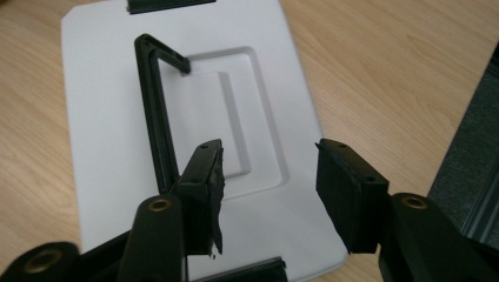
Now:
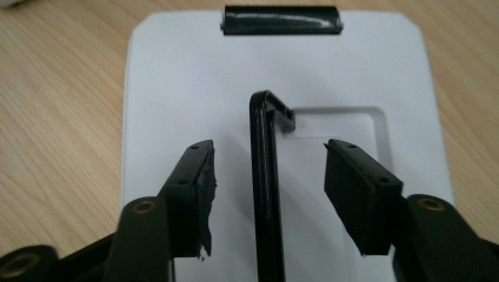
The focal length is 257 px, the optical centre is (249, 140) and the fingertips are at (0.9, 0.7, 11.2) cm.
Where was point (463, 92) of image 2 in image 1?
[325, 32]
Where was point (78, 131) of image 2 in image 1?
[33, 103]
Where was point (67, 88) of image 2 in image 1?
[20, 75]
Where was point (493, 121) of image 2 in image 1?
[350, 50]
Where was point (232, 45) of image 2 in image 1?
[136, 19]
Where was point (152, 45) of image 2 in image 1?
[78, 29]
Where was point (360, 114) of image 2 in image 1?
[239, 54]
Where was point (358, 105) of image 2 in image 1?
[234, 46]
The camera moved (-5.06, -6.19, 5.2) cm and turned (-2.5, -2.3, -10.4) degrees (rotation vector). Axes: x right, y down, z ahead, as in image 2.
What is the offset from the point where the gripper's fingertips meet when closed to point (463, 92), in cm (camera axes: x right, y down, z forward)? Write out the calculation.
In image 1: (325, 32)
Lens distortion: small
With the camera's turn undone = (325, 32) rotated by (2.5, 2.3, 10.4) degrees = (358, 34)
Shift in x = 358 − 463 = -105 px
Pixels from centre = 358 − 249 = 109 px
Depth = (focal length × move right − pixels from centre × move ahead) / shift = (257 × (-5.06) − 109 × 5.2) / (-105) = (-1300.42 − 566.8) / (-105) = -1867.22 / (-105) = 17.8 cm
Right of the camera ≈ 15.0 cm
Down from the camera ≈ -3.4 cm
From the fingertips = (right, down, depth) − fingertips = (15.0, -3.4, 17.8) − (0.9, 0.7, 11.2) = (14.1, -4.1, 6.6) cm
Between the fingers? no
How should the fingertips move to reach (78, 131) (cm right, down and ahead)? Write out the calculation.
In image 1: (33, 103)
Lens distortion: small
With the camera's turn undone = (33, 103) rotated by (2.5, 2.3, 10.4) degrees = (59, 56)
Shift in y = 56 − 131 = -75 px
Pixels from centre = 56 − 140 = -84 px
Depth = (focal length × move down − pixels from centre × move ahead) / shift = (257 × (-6.19) − (-84) × 5.2) / (-75) = (-1590.83 − (-436.8)) / (-75) = -1154.03 / (-75) = 15.4 cm
Right of the camera = (x − centre x) × depth / focal length = (78 − 249) × 15.4 / 257 = -10.2 cm
Down from the camera = (y − centre y) × depth / focal length = (131 − 140) × 15.4 / 257 = -0.5 cm
From the fingertips = (right, down, depth) − fingertips = (-10.2, -0.5, 15.4) − (0.9, 0.7, 11.2) = (-11.1, -1.2, 4.2) cm
Between the fingers? no
